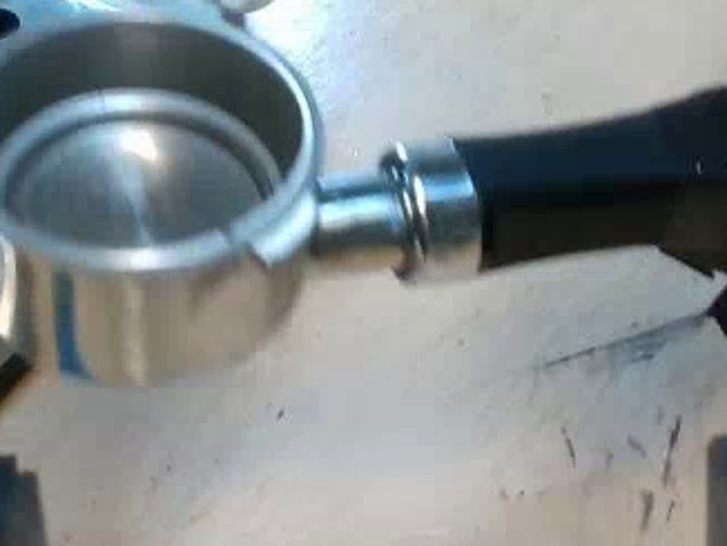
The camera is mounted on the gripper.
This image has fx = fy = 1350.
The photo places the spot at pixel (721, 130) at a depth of 26.3 cm.
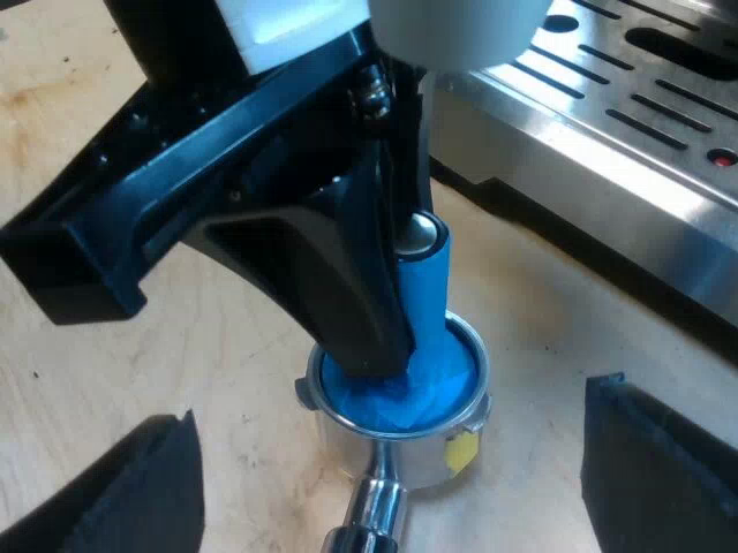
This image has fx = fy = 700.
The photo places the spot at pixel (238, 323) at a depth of 30.0 cm.
